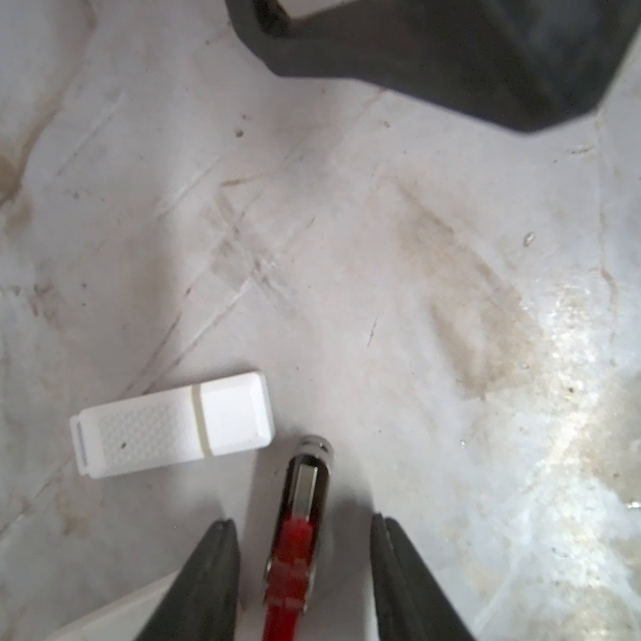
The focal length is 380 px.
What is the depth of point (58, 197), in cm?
10.7
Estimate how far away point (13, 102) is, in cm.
11.0
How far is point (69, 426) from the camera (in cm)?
10.4
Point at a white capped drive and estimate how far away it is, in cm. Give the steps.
Location: (173, 425)
Opposite edges: (74, 448), (270, 407)
Size in the image = √((270 − 74)² + (448 − 407)²) = 200 px
Actual size ≈ 5.4 cm
Depth = focal length × actual size / size in the image = 380 × 5.4 / 200 = 10.3 cm
